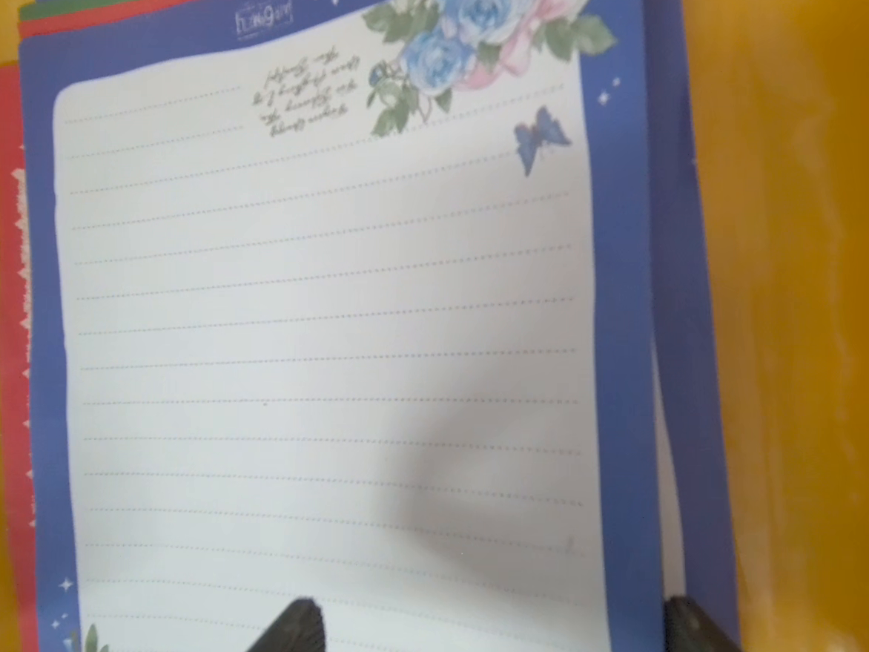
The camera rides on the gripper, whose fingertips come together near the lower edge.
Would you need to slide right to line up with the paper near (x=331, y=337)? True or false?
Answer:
false
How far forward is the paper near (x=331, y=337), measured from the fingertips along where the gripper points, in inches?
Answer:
around 1.7 in
